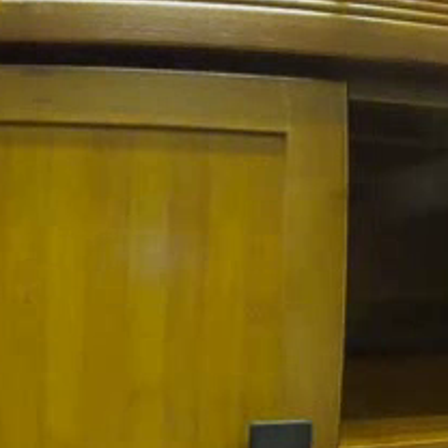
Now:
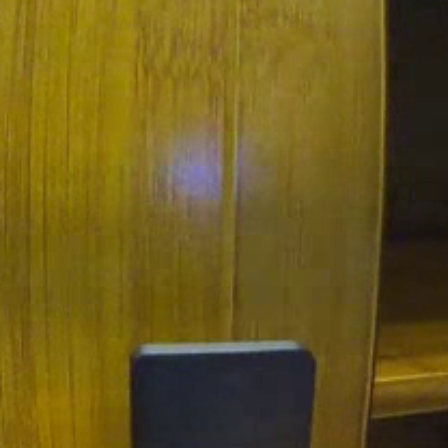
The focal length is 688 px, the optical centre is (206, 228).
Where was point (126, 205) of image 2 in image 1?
[245, 369]
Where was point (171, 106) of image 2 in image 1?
[265, 326]
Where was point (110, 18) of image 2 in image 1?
[239, 288]
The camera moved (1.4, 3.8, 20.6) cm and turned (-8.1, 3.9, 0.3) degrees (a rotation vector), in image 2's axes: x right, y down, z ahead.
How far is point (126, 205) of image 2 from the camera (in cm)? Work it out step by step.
Match in image 1: (245, 369)
Lens distortion: too large to triangulate
Depth ≈ 15.2 cm
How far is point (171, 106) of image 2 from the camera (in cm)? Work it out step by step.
Match in image 1: (265, 326)
Lens distortion: too large to triangulate
Depth ≈ 15.1 cm
